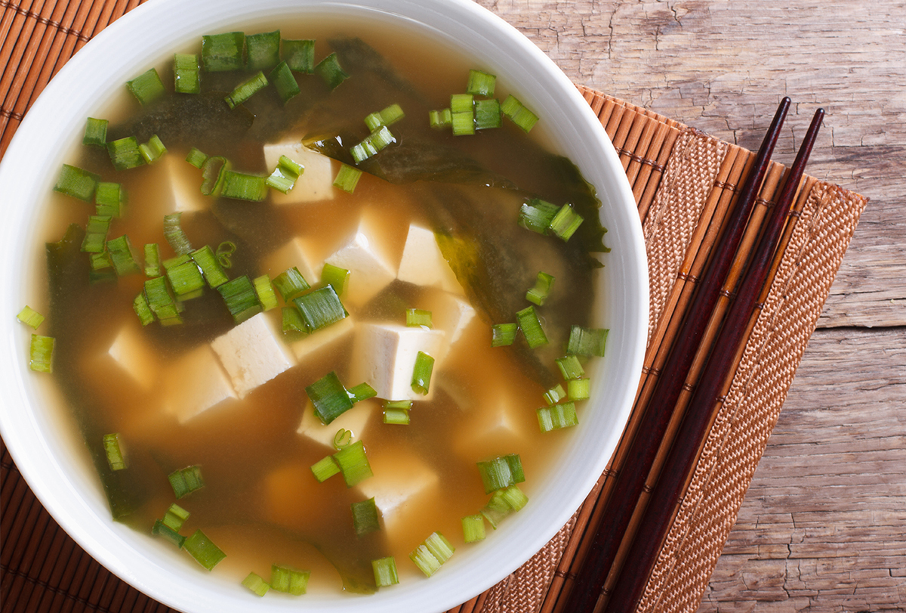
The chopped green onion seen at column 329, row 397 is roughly 10 millimeters across.
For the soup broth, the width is 136 millimeters.
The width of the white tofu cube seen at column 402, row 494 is 17 millimeters.
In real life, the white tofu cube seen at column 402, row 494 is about 25 millimeters long.
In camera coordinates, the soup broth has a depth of 174 millimeters.
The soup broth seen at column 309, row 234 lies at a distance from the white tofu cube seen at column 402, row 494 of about 67 millimeters.
